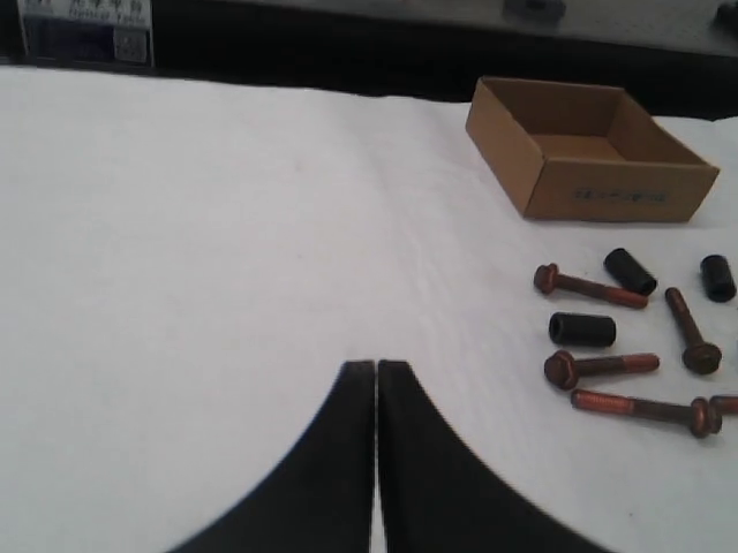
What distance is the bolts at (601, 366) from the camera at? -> Seen from the camera, the bolts at (601, 366) lies at a depth of 31.8 cm.
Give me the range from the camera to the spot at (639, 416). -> Along the camera's viewing axis, the spot at (639, 416) is 30.4 cm out.
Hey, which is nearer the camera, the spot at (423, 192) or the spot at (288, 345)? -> In this photo, of the spot at (423, 192) and the spot at (288, 345), the one closer to the camera is the spot at (288, 345).
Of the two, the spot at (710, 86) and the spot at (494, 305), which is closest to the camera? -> When the spot at (710, 86) and the spot at (494, 305) are compared by distance to the camera, the closer is the spot at (494, 305).
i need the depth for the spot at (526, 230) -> Measured from the camera, the spot at (526, 230) is 42.9 cm away.
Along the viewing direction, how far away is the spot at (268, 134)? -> The spot at (268, 134) appears at a camera distance of 48.8 cm.
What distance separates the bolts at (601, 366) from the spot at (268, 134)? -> Going straight from the bolts at (601, 366) to the spot at (268, 134) covers 32.1 cm.
